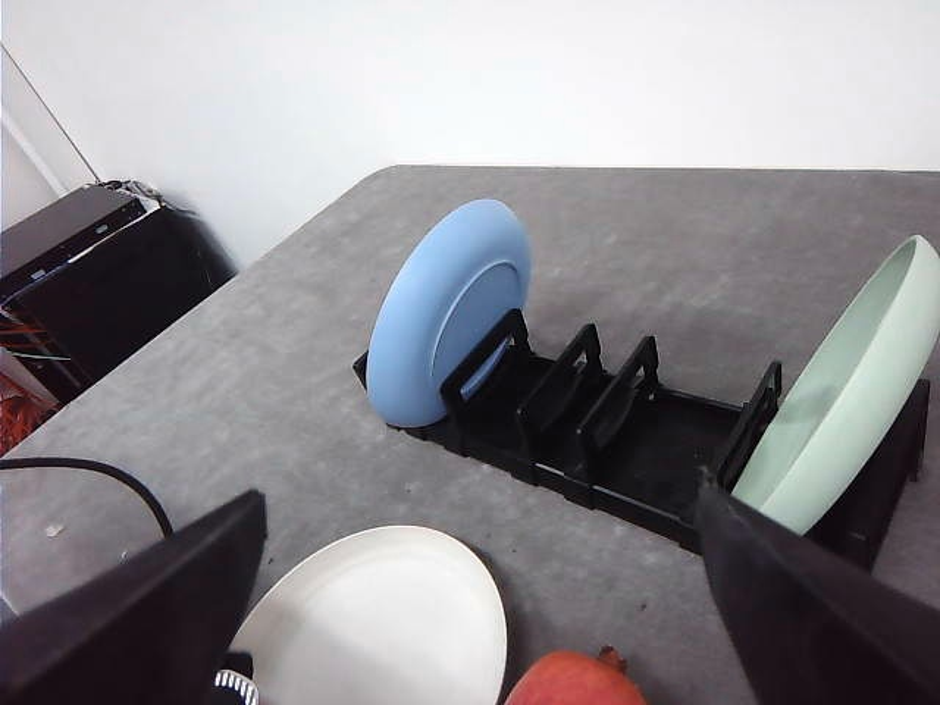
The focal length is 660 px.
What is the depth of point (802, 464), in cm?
28.2
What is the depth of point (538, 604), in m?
0.438
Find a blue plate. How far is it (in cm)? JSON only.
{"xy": [464, 275], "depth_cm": 47.7}
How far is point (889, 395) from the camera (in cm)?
28.3
